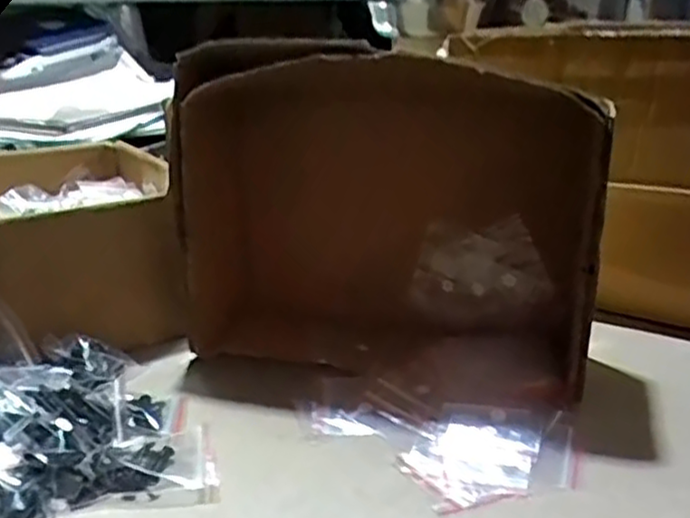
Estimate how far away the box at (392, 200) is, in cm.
54.2
